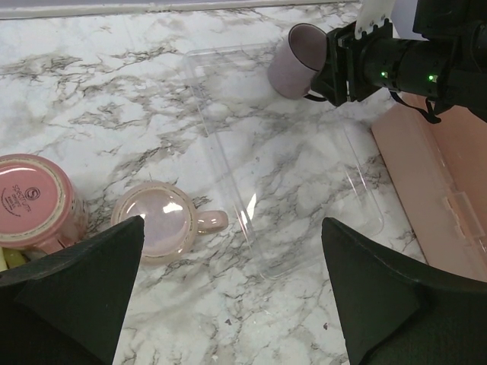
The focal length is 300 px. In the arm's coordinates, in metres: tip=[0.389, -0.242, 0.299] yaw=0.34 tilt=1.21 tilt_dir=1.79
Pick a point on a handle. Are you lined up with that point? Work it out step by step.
Handle: at (211, 220)
Spot straight below the gripper: (184, 254)
Offset right in the picture ≈ 0.029 m
Offset up in the picture ≈ 0.039 m
Picture right, in the arm's axes = (cos(yaw), sin(yaw)) = (cos(0.34), sin(0.34)) = (0.943, 0.333)
Picture up, in the arm's axes = (-sin(yaw), cos(yaw)) = (-0.333, 0.943)
Move = offset right × picture right + offset up × picture up = 0.029 × (0.943, 0.333) + 0.039 × (-0.333, 0.943) = (0.014, 0.046) m
Goal = tip + move = (0.389, -0.242) + (0.014, 0.046) = (0.403, -0.196) m
Length of the move = √(0.014² + 0.046²) = 0.048 m
Lined up (within 0.02 m)? 0.048 ≥ 0.02, so no
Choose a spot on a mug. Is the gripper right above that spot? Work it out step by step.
Mug: at (173, 220)
Spot straight below the gripper: (184, 254)
Offset right in the picture ≈ -0.015 m
Offset up in the picture ≈ 0.033 m
Picture right, in the arm's axes = (cos(yaw), sin(yaw)) = (cos(0.34), sin(0.34)) = (0.943, 0.333)
Picture up, in the arm's axes = (-sin(yaw), cos(yaw)) = (-0.333, 0.943)
Move = offset right × picture right + offset up × picture up = -0.015 × (0.943, 0.333) + 0.033 × (-0.333, 0.943) = (-0.025, 0.026) m
Goal = tip + move = (0.389, -0.242) + (-0.025, 0.026) = (0.364, -0.216) m
Length of the move = √((-0.025)² + 0.026²) = 0.036 m
Lined up (within 0.02 m)? 0.036 ≥ 0.02, so no
